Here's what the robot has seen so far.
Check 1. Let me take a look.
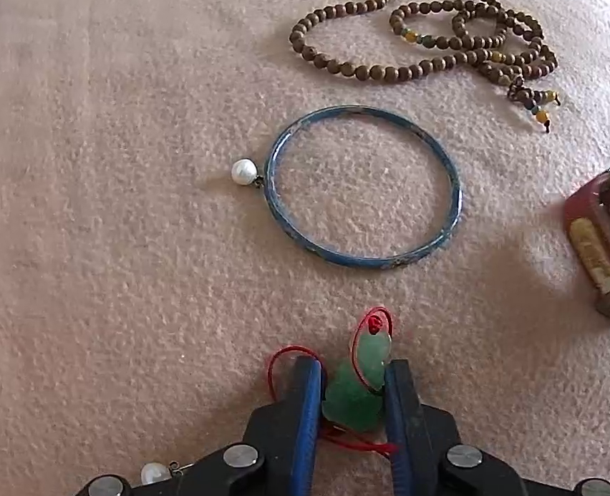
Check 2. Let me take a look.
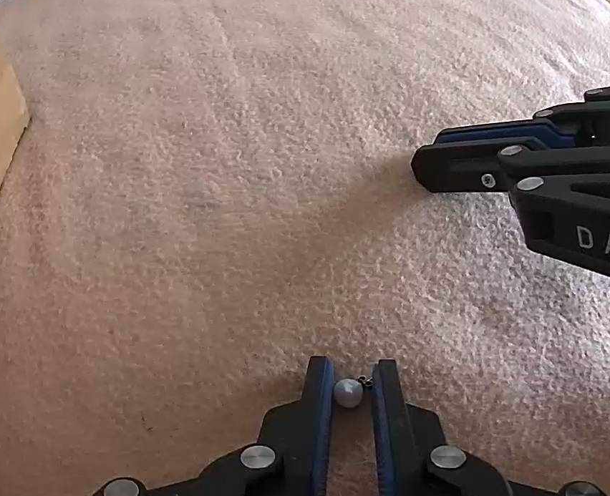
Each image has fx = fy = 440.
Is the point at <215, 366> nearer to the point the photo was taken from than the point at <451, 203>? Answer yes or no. yes
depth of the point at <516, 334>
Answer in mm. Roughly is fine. 134 mm
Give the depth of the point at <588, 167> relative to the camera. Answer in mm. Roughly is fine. 94 mm
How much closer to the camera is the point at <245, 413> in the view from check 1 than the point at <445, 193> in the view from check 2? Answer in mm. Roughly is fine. 46 mm
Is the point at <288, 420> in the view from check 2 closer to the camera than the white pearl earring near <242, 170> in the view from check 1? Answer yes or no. yes
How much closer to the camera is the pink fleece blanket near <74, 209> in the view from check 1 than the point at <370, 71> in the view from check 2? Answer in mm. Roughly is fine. 56 mm
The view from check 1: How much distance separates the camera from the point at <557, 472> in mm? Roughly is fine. 109 mm
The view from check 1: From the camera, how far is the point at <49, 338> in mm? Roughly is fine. 120 mm
